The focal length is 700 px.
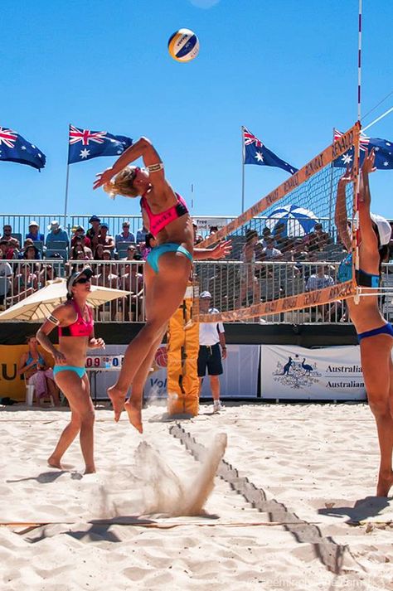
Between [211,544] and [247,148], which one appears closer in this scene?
[211,544]

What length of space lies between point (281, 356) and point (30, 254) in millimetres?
4852

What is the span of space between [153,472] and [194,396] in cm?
572

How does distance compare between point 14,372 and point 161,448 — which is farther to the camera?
point 14,372

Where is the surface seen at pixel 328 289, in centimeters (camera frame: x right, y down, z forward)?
(91, -4, 479)

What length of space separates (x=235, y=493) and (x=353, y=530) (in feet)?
4.54

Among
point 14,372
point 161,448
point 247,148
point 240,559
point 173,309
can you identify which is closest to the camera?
point 240,559

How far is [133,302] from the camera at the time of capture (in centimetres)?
1241

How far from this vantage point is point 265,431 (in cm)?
859

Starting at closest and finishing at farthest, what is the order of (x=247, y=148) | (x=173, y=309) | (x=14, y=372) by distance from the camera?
(x=173, y=309) → (x=14, y=372) → (x=247, y=148)

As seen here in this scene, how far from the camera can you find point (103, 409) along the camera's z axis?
11250 millimetres

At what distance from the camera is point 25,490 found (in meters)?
5.15

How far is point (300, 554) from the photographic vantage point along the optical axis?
3531 mm

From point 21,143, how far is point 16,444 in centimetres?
1037

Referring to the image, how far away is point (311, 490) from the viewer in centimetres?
522

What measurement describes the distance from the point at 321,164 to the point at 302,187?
1.37m

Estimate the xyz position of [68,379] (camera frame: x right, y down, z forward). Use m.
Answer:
(-1.07, 0.70, 5.82)

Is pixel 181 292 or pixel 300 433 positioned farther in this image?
pixel 300 433

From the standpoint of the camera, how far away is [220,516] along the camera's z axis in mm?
4387

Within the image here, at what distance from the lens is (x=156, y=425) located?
935 cm

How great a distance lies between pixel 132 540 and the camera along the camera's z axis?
148 inches

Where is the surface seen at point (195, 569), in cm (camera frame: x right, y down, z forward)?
(-1, 132, 335)

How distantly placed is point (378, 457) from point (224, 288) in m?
5.50
